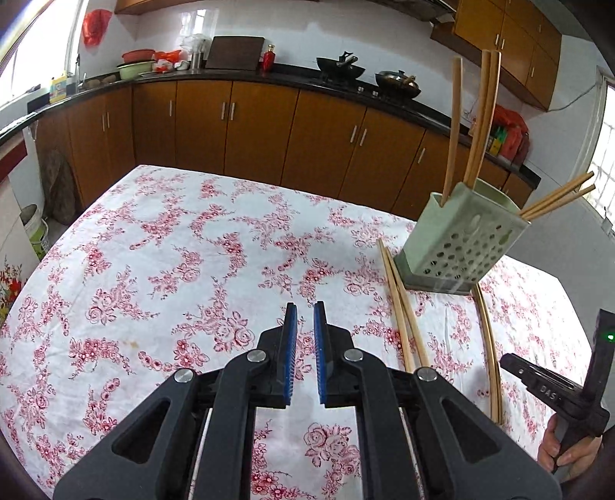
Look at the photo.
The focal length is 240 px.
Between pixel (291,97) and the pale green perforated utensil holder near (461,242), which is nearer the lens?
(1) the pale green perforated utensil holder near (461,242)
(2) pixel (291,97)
1
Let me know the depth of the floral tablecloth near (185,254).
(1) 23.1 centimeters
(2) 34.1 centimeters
1
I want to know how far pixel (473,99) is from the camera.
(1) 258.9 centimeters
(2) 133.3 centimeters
2
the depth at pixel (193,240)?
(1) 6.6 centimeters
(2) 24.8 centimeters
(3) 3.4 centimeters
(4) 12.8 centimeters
2
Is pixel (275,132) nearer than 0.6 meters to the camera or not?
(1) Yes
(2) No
2
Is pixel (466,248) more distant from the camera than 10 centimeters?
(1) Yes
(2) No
1
